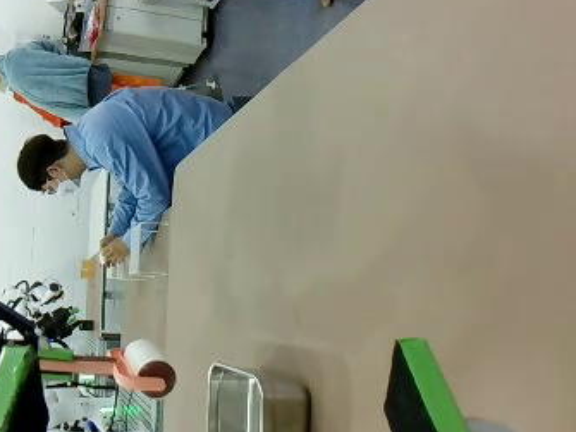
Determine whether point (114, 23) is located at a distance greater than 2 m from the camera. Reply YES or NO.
YES
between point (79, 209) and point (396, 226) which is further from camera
point (79, 209)
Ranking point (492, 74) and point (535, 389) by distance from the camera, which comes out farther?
point (492, 74)
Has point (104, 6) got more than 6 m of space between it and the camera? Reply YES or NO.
NO
